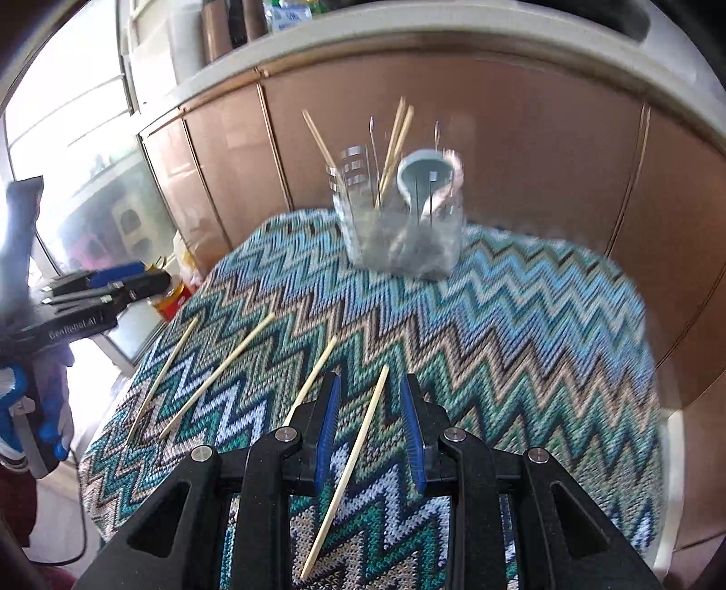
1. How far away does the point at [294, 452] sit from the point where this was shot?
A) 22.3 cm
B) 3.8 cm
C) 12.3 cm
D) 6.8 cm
D) 6.8 cm
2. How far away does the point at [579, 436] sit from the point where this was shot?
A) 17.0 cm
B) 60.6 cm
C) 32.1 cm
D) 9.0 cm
A) 17.0 cm
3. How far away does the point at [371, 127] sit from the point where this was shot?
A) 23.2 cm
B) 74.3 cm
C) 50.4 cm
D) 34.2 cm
D) 34.2 cm
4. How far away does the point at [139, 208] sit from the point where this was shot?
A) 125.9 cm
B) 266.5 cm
A) 125.9 cm
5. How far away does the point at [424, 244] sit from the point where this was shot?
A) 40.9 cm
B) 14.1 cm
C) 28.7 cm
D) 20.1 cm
C) 28.7 cm
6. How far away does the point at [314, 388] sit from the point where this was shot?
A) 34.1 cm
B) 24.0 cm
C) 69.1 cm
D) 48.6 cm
B) 24.0 cm
